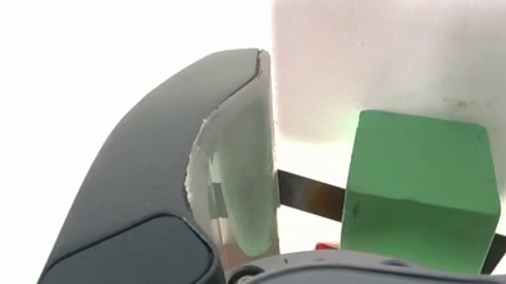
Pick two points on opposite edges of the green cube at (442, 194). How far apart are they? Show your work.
True span ~ 4.0 cm
Edges: (347, 178), (500, 204)
Apparent span = sqrt((500 - 347)**2 + (204 - 178)**2) = 155 px
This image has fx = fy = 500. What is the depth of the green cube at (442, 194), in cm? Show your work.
Distance = focal length * true span / apparent span = 500 * 4.0 / 155 = 12.9 cm
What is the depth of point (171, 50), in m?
0.17
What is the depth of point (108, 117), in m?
0.20
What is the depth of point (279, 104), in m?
0.17
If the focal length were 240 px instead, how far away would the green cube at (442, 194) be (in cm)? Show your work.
Distance = focal length * true span / apparent span = 240 * 4.0 / 155 = 6.2 cm
